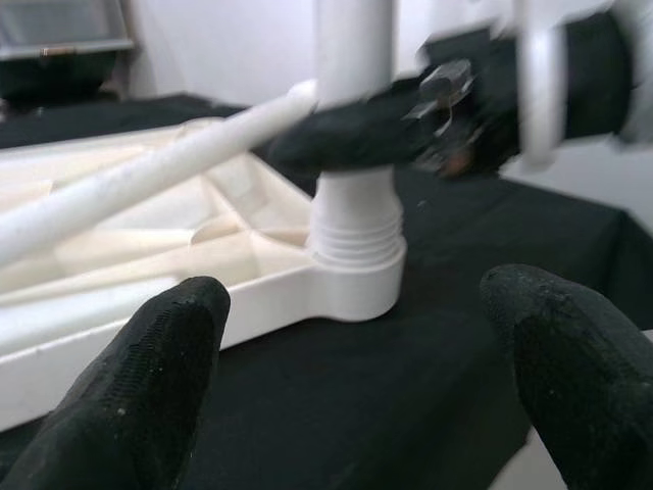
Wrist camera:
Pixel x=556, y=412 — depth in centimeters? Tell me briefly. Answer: 7.1cm from the camera.
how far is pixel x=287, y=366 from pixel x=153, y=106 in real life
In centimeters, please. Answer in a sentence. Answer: It's about 70.4cm.
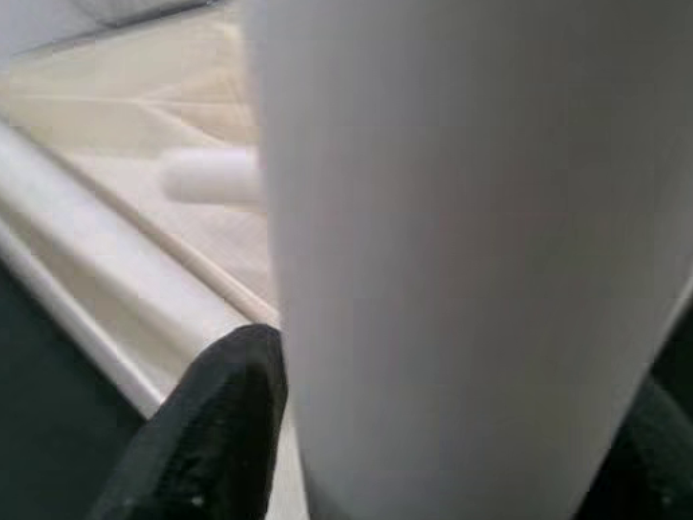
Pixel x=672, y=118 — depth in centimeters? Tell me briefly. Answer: 4.5cm from the camera.
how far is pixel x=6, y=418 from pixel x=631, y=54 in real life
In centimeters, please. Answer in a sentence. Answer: It's about 25.4cm.
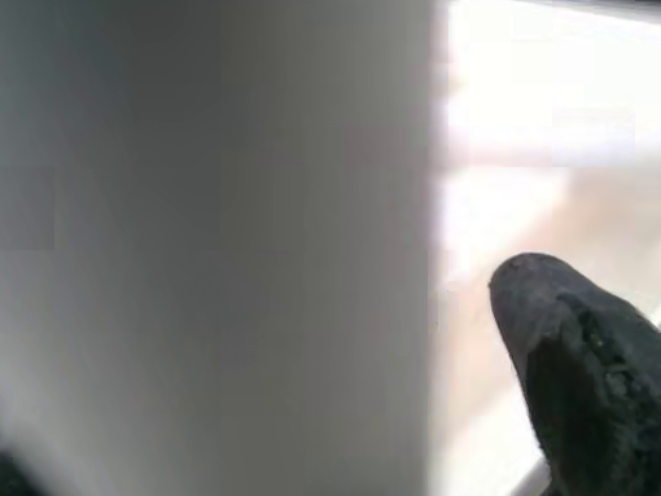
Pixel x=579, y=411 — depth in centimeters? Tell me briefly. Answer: 7.1cm from the camera.
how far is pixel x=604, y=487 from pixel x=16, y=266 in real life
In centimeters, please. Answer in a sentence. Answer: It's about 8.1cm.
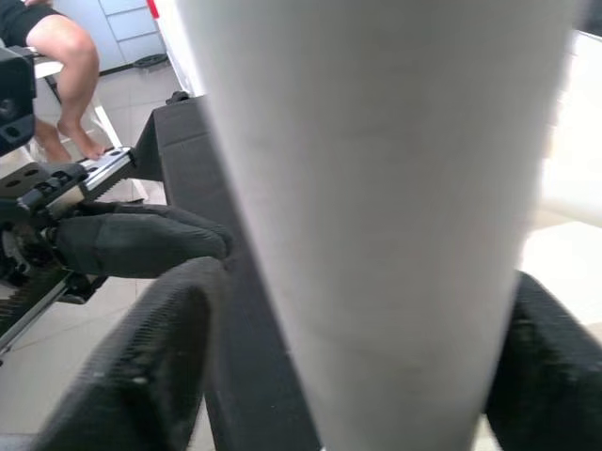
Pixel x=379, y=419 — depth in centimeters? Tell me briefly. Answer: 6.6cm from the camera.
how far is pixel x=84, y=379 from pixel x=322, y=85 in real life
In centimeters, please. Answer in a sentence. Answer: It's about 5.7cm.
